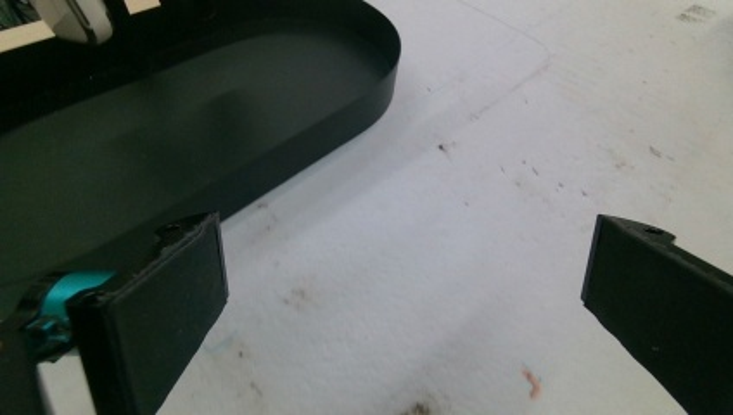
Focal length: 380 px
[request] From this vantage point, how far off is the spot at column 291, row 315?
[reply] 16.6 cm
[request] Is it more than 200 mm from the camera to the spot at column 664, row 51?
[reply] yes
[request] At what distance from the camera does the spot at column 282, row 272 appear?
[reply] 17.8 cm
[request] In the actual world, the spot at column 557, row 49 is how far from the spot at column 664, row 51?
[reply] 10.3 cm
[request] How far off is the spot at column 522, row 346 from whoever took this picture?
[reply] 16.6 cm
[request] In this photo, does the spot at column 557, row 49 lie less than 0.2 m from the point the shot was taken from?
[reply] no
